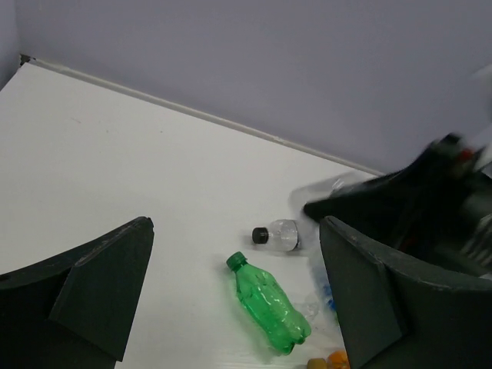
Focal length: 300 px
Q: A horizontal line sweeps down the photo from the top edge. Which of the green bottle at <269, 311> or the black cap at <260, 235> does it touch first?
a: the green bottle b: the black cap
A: b: the black cap
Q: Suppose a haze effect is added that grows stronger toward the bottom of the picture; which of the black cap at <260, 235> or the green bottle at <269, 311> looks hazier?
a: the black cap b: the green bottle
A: b: the green bottle
